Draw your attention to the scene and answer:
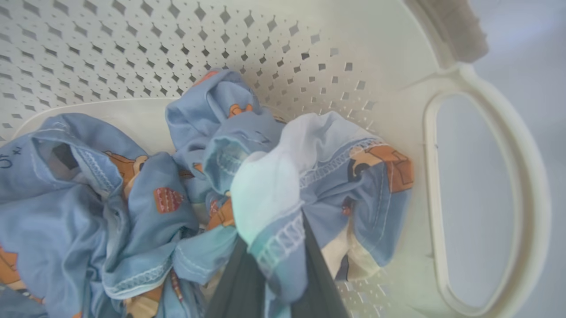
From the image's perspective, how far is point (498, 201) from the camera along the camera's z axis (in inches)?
8.42

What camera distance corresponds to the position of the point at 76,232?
0.388ft

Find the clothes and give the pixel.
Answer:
(283, 186)

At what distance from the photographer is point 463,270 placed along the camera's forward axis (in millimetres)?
208

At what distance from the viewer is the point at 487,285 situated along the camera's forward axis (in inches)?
8.19

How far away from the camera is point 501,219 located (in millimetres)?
211

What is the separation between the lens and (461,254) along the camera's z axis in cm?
21.0

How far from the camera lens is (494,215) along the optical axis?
0.212 metres

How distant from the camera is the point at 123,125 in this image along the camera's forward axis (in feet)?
0.524
